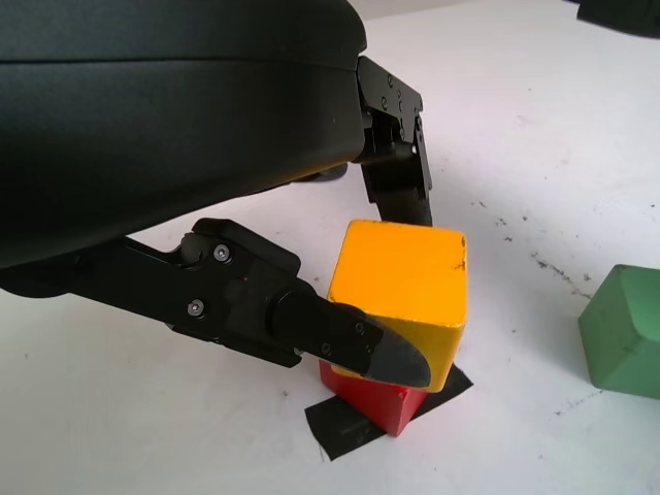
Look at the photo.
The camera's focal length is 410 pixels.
**Does the red block at (376, 401) fall at a range of less than 0.088 metres from the camera? (Y/N)**
N.

**depth of pixel (520, 433)
Use metres. Roughly is fine.**
Measured from the camera, pixel (520, 433) is 0.20 metres away.

**What's the straight distance from the red block at (376, 401) over to pixel (257, 457)? Use metres. Roughly is fine.**
A straight line from the red block at (376, 401) to pixel (257, 457) would be 0.06 metres long.

**Estimate the camera's range to pixel (63, 370). Use metres. Roughly is fine.**
From the lens, pixel (63, 370) is about 0.22 metres away.

